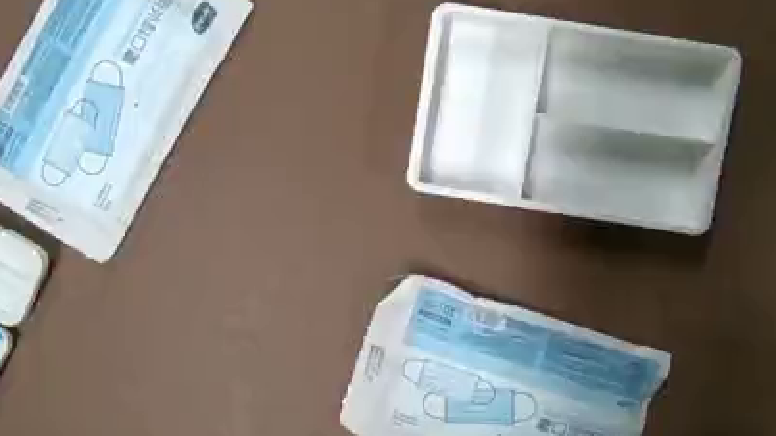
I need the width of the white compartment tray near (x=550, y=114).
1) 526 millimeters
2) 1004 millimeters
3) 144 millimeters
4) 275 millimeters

3

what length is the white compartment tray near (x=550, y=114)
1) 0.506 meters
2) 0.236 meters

2

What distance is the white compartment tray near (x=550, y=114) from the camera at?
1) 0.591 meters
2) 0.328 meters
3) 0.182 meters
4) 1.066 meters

1

